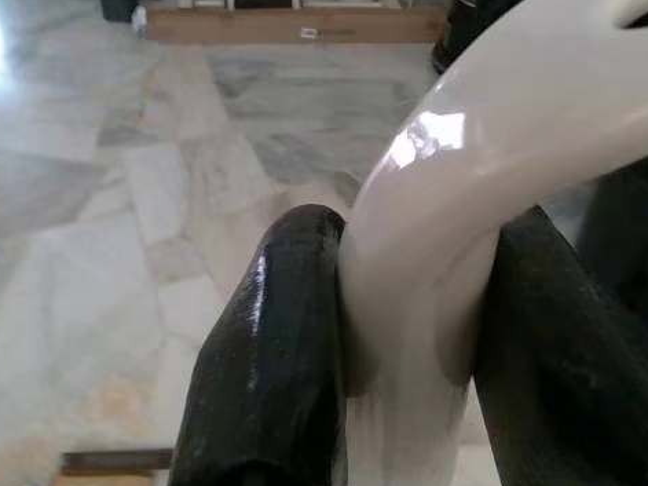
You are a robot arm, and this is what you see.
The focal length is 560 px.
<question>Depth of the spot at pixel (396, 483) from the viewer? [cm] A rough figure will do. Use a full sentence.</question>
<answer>The distance from the camera to the spot at pixel (396, 483) is 10 centimeters.</answer>
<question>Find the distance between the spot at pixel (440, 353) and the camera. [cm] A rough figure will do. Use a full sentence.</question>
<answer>The picture puts the spot at pixel (440, 353) at a depth of 7 centimeters.</answer>
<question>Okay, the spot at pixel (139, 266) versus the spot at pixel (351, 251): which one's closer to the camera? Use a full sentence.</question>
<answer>Between the spot at pixel (139, 266) and the spot at pixel (351, 251), the lens is nearest to the spot at pixel (351, 251).</answer>
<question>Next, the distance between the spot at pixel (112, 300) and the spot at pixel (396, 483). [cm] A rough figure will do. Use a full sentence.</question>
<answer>The spot at pixel (396, 483) lies at a distance from the spot at pixel (112, 300) of about 96 centimeters.</answer>
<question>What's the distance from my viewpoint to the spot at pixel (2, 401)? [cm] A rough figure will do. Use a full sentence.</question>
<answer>The camera depth at the spot at pixel (2, 401) is 85 centimeters.</answer>
